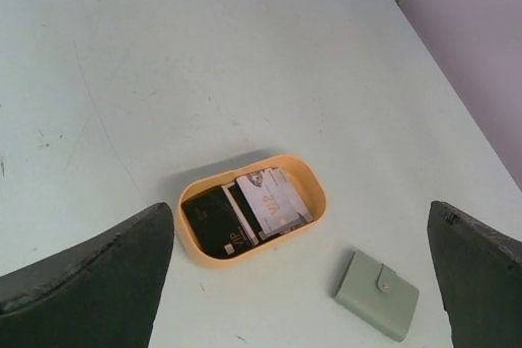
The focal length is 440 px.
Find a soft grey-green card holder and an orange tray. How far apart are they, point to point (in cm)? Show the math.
Soft grey-green card holder: pixel (378, 295), depth ≈ 55.9 cm
Orange tray: pixel (303, 179), depth ≈ 59.3 cm
Gap across the image ≈ 17.7 cm
Depth gap = 59.3 - 55.9 = 3.4 cm
Straight-line distance = sqrt(gap across the image^2 + depth gap^2) = sqrt(17.7^2 + 3.4^2) = 18.0 cm
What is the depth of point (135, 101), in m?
0.571
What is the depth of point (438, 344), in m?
0.584
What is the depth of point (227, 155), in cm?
59.1
